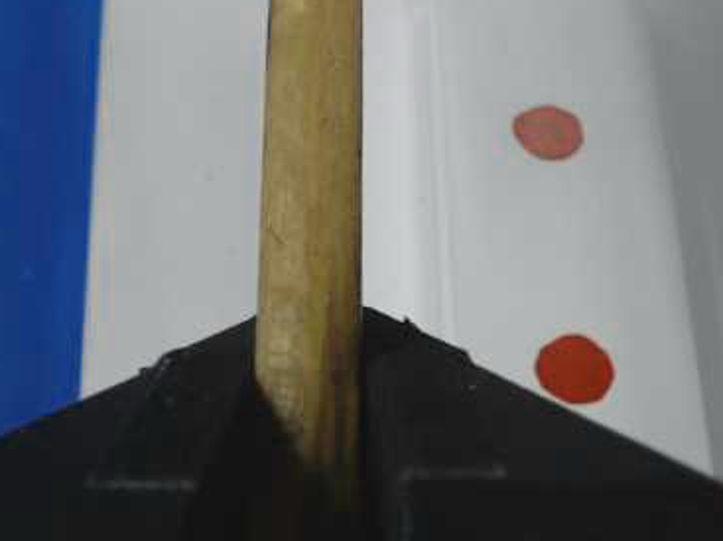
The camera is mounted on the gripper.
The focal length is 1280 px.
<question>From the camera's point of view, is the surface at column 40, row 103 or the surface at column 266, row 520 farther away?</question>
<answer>surface at column 40, row 103</answer>
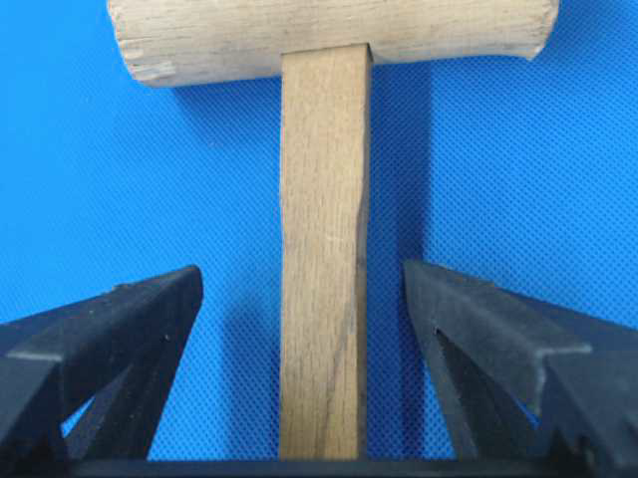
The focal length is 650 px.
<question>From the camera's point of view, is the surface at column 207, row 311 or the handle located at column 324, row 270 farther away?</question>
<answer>surface at column 207, row 311</answer>
